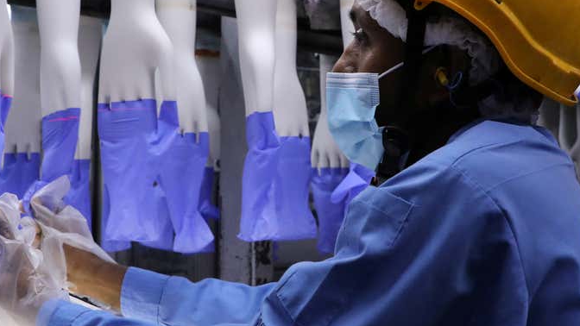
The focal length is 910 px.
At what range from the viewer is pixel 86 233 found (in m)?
1.48

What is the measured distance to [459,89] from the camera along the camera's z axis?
1.26m

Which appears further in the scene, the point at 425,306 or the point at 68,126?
the point at 68,126

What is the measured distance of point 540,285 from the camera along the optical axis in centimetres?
107

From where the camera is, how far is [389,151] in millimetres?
1300

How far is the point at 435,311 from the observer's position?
1029 mm

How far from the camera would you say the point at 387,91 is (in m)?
1.28

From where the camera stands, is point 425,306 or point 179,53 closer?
point 425,306

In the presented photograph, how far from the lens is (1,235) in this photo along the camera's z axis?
132 centimetres

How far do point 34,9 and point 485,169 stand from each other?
136cm

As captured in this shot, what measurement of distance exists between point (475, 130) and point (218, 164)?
4.30ft

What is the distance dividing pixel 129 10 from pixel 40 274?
2.11 ft

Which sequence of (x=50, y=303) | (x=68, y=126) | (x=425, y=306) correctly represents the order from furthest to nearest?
(x=68, y=126)
(x=50, y=303)
(x=425, y=306)

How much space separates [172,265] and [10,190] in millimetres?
1085

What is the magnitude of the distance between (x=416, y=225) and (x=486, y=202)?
0.08 metres

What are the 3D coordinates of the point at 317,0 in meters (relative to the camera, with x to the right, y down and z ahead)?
(0.07, -0.41, 2.33)

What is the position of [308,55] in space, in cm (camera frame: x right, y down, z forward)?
(6, -35, 301)

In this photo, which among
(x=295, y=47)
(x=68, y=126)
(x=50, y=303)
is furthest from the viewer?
(x=295, y=47)

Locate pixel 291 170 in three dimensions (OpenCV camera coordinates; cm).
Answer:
(0, 2, 201)

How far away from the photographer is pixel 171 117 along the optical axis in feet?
5.98

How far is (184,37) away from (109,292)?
681 millimetres

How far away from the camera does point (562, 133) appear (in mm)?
3010

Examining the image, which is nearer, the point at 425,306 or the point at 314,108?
the point at 425,306
